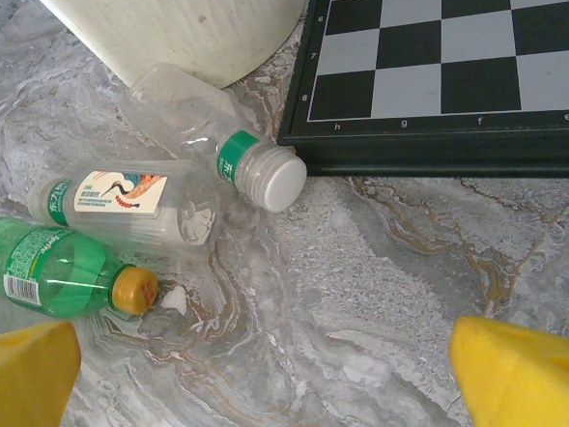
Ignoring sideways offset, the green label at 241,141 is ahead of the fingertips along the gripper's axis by 7 inches.
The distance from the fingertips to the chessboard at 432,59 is 9 inches.
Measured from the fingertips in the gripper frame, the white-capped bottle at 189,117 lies 2 inches to the left, 0 inches up and 8 inches forward.
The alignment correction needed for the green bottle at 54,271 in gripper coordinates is 5 inches to the left and 3 inches down.
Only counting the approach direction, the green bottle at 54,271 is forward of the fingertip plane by 5 inches.
